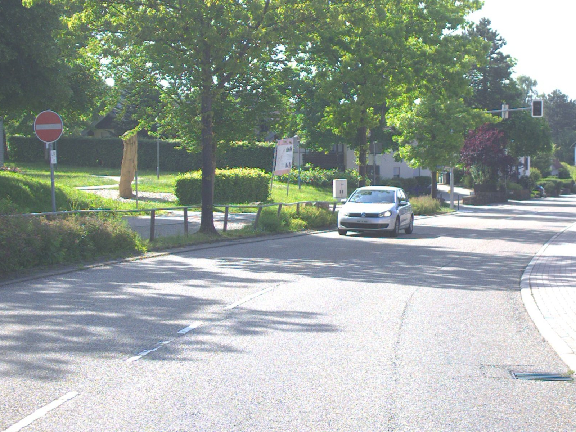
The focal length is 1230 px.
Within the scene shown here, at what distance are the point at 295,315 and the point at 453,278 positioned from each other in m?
6.92

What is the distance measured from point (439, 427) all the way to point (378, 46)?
35.9 m

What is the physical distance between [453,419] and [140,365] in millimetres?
3183

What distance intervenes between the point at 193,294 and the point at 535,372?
7.03 metres

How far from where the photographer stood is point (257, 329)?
12935 mm

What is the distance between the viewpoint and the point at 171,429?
7.76 meters

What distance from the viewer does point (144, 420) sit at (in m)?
8.00

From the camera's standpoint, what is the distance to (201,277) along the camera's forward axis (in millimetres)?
19408

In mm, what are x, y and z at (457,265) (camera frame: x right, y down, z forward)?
(3259, 943, 23768)

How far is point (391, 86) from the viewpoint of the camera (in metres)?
44.0

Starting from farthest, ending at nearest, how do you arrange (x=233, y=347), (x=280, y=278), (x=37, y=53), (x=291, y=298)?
(x=37, y=53) > (x=280, y=278) > (x=291, y=298) > (x=233, y=347)

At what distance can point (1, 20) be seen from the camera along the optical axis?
40.3 meters

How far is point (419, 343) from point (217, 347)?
6.79 feet

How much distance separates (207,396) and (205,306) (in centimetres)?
644

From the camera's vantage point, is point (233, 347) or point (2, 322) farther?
point (2, 322)

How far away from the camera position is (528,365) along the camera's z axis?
36.0ft

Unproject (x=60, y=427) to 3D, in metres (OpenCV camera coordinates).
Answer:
(-1.43, 1.33, 7.77)

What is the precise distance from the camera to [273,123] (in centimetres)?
4892

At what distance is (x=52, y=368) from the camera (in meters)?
10.2

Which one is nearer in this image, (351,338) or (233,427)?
(233,427)

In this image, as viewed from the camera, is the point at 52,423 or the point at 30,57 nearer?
the point at 52,423

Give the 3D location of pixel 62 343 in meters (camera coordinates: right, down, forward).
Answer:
(-2.13, 1.19, 11.60)

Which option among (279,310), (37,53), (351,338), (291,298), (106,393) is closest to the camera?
(106,393)
